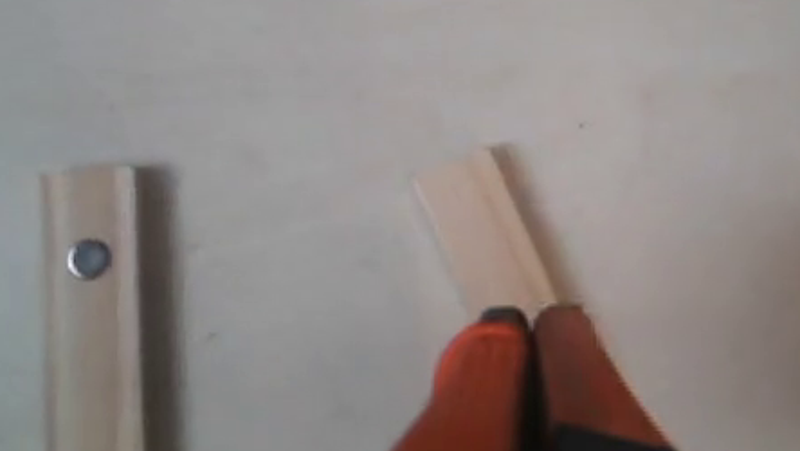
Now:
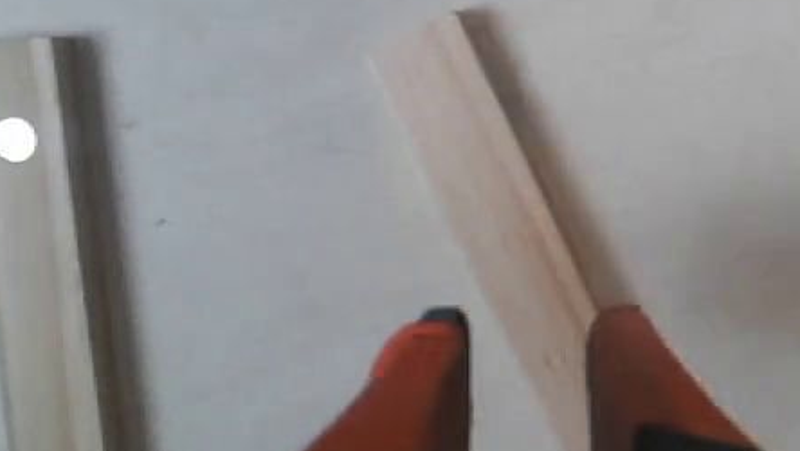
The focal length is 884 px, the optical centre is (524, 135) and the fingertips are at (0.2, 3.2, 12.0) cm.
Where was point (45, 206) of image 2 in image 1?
[113, 321]
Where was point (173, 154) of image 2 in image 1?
[230, 272]
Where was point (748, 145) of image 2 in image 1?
[711, 254]
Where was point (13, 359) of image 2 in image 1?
out of view
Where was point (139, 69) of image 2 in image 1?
[205, 196]
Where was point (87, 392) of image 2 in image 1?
out of view
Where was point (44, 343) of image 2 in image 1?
out of view
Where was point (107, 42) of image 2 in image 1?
[178, 172]
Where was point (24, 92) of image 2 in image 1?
[104, 215]
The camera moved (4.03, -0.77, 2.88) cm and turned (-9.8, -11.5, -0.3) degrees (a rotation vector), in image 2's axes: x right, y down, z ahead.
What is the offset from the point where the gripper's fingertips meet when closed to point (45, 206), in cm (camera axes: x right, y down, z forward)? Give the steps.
Same point in image 1: (113, 321)
Lens distortion: small
Without the rotation = (113, 321) rotated by (9.8, 11.5, 0.3) degrees = (318, 158)
Parallax in x = 318 - 45 = 273 px
Pixels from centre = 318 - 524 = -206 px
Depth = (focal length × move right - pixels from centre × move ahead) / parallax = (884 × 4.03 - (-206) × 2.88) / 273 = (3562.52 - (-593.28)) / 273 = 4155.8 / 273 = 15.2 cm
Right of the camera = (x - centre x) × depth / focal length = (45 - 524) × 15.2 / 884 = -8.2 cm
Down from the camera = (y - centre y) × depth / focal length = (206 - 135) × 15.2 / 884 = 1.2 cm
Offset = (right, down, depth) - fingertips = (-8.2, 1.2, 15.2) - (0.2, 3.2, 12.0) = (-8.4, -2.0, 3.2) cm
If I closed now, would that point be between the fingertips? no
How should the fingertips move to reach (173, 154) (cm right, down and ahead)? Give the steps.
Same point in image 1: (230, 272)
Lens distortion: small
Without the rotation = (230, 272) rotated by (9.8, 11.5, 0.3) degrees = (419, 116)
Parallax in x = 419 - 173 = 246 px
Pixels from centre = 419 - 524 = -105 px
Depth = (focal length × move right - pixels from centre × move ahead) / parallax = (884 × 4.03 - (-105) × 2.88) / 246 = (3562.52 - (-302.4)) / 246 = 3864.92 / 246 = 15.7 cm
Right of the camera = (x - centre x) × depth / focal length = (173 - 524) × 15.7 / 884 = -6.2 cm
Down from the camera = (y - centre y) × depth / focal length = (154 - 135) × 15.7 / 884 = 0.3 cm
Offset = (right, down, depth) - fingertips = (-6.2, 0.3, 15.7) - (0.2, 3.2, 12.0) = (-6.4, -2.9, 3.7) cm
If I closed now, would that point be between the fingertips? no
